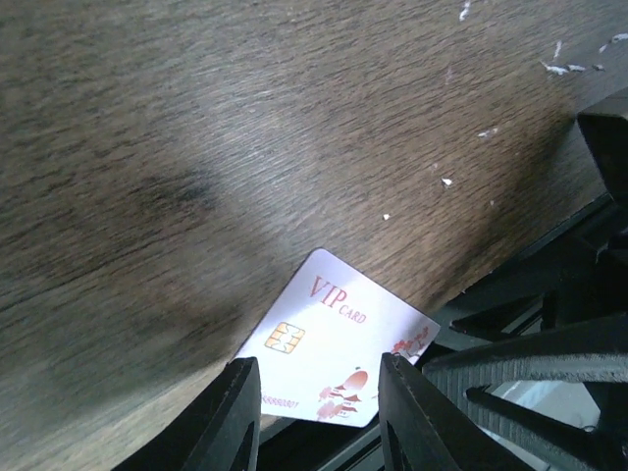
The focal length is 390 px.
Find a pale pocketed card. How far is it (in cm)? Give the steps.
Pixel: (319, 343)
Opposite edges: (284, 416), (379, 286)
Apparent size = √((379 − 284)² + (416 − 286)²) = 161 px
Real size ≈ 5.4 cm
Distance = focal length × real size / apparent size = 390 × 5.4 / 161 = 13.1 cm
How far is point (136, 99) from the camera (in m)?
0.065
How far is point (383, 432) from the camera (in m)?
0.094
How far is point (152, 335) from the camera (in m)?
0.087
